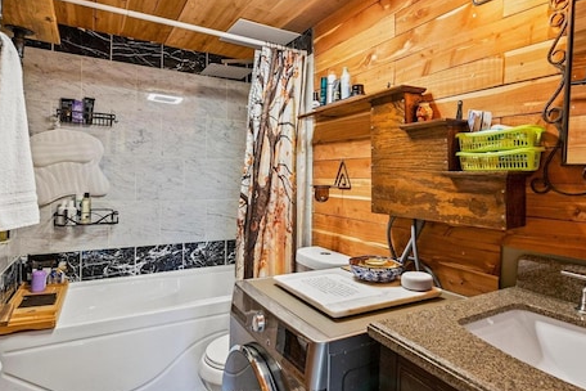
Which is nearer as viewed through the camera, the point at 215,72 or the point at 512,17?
the point at 512,17

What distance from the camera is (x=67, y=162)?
2.81 metres

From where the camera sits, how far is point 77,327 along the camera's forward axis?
6.93ft

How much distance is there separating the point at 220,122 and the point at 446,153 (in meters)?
2.34

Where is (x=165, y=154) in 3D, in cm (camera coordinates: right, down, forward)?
(-100, -33, 310)

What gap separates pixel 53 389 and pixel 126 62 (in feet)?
7.09

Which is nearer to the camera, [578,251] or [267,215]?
[578,251]

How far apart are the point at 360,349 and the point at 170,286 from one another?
7.79 ft

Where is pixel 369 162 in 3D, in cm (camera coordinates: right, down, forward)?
(41, -18, 196)

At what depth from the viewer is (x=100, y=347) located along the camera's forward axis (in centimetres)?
216

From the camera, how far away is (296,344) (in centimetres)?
107

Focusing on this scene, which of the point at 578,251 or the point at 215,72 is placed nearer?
the point at 578,251

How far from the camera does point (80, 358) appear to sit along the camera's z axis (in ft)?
6.95

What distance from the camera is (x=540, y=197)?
1158 mm

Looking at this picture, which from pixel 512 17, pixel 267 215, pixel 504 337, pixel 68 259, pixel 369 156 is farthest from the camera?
pixel 68 259

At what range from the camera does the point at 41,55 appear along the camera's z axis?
271 centimetres

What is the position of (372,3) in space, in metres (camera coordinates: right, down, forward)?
(0.42, -1.01, 1.92)

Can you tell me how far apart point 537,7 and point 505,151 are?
0.50 meters

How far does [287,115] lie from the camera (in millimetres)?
2408

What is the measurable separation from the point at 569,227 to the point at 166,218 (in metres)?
2.74

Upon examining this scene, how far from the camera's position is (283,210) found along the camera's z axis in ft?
7.93

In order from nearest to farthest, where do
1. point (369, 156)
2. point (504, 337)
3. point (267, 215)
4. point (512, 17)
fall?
point (504, 337), point (512, 17), point (369, 156), point (267, 215)

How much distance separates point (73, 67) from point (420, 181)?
8.53 feet
